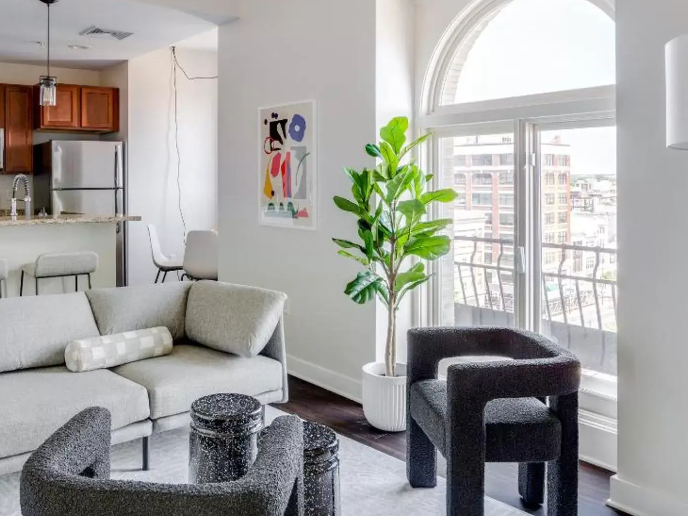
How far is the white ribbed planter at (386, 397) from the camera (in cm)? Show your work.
Endpoints: (383, 363), (383, 431)
Actual size ≈ 33.8 cm
Size in pixels = 431 − 363 = 68 px
Focal length ≈ 700 px
Distance = focal length × actual size ÷ size in pixels = 700 × 33.8 ÷ 68 = 347.9 cm
